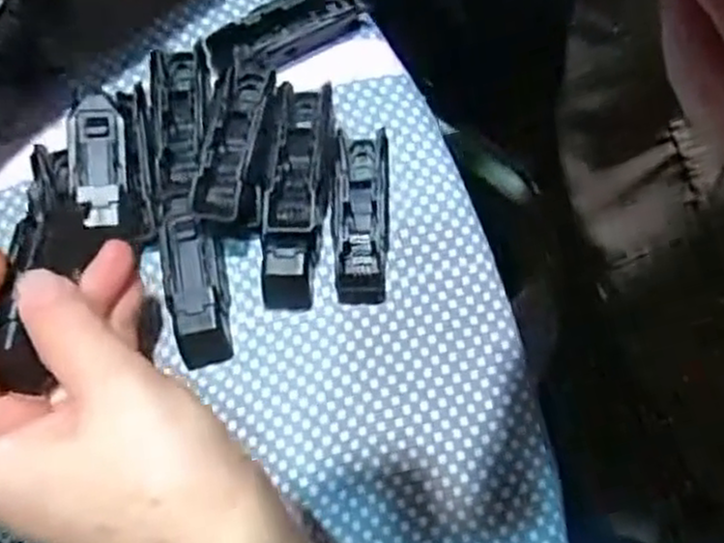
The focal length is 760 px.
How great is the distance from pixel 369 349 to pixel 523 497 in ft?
0.25

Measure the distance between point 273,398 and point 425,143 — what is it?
118 millimetres

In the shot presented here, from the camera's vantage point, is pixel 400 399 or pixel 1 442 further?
pixel 400 399

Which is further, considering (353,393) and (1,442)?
(353,393)

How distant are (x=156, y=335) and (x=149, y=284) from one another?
2.0 centimetres

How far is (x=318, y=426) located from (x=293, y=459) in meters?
0.01

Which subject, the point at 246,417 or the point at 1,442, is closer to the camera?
the point at 1,442

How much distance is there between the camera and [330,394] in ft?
0.93

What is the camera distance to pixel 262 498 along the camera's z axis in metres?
0.21

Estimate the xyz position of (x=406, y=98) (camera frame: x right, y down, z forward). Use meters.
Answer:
(0.019, -0.073, 0.315)

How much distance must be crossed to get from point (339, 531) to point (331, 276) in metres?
0.09

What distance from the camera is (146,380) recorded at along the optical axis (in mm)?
214

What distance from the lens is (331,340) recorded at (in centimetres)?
28.9

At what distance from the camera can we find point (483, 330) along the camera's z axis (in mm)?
286

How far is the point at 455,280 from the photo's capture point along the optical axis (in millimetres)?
291

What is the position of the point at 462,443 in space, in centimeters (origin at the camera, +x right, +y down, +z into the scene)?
(3.7, 6.3, 27.7)

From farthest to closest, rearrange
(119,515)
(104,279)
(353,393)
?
1. (353,393)
2. (104,279)
3. (119,515)

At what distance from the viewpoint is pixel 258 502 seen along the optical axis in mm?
208

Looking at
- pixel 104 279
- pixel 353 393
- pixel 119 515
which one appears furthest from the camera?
pixel 353 393

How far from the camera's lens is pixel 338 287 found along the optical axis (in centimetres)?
29.2

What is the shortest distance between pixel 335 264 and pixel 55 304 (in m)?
0.10

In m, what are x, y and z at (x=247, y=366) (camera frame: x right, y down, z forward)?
(-0.043, 0.036, 0.289)

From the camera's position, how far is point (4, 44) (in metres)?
0.32
